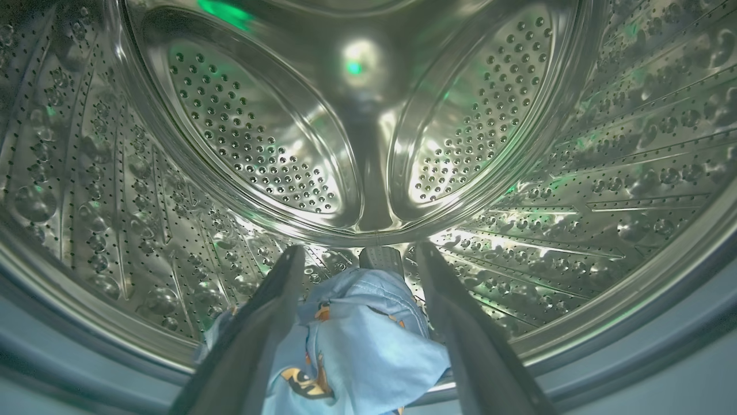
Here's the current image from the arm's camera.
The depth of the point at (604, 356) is 14 centimetres.
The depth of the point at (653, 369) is 12 centimetres.
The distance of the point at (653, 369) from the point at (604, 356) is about 2 centimetres.
